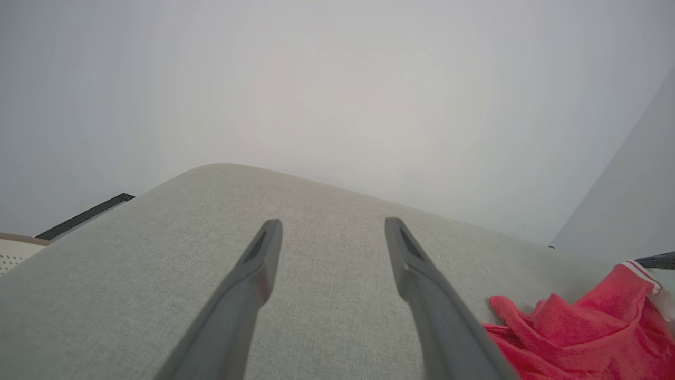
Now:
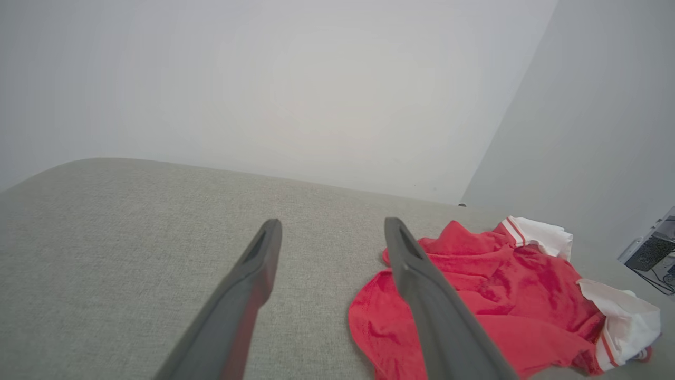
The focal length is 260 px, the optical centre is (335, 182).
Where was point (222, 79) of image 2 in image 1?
[330, 104]
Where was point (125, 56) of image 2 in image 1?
[256, 81]
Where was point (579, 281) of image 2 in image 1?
out of view
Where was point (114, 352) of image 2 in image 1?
[270, 323]
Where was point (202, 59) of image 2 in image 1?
[317, 86]
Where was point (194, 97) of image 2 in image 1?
[305, 118]
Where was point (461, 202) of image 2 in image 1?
[550, 245]
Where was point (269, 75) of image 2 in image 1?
[372, 102]
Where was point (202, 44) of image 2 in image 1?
[319, 73]
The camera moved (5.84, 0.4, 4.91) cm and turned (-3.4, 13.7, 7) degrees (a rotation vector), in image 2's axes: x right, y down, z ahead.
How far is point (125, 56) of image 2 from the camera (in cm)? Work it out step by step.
Match in image 1: (256, 81)
Lens distortion: too large to triangulate
Depth by eye: about 51.2 cm
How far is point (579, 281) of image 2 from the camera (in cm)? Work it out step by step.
Match in image 1: out of view, so can't triangulate
Depth by eye: about 31.0 cm
